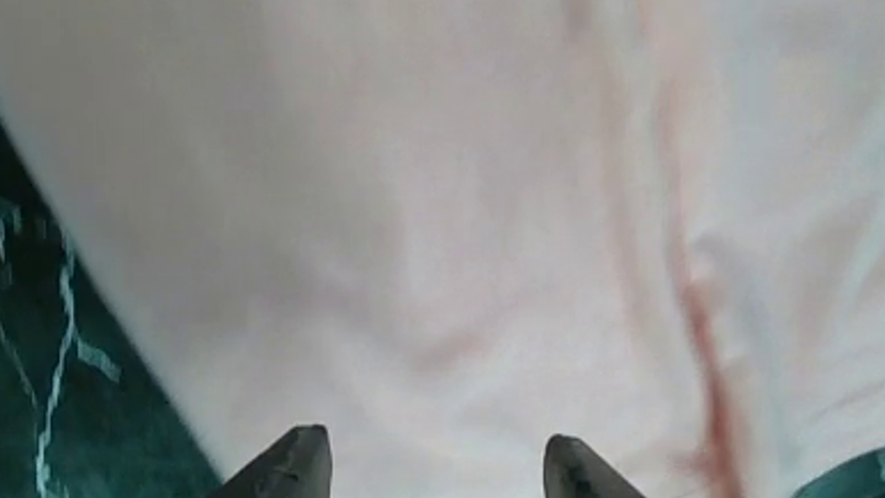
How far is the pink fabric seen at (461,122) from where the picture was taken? Roughly 17.6 cm from the viewpoint.
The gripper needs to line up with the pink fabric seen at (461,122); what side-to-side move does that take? Probably 0.4 cm to the right.
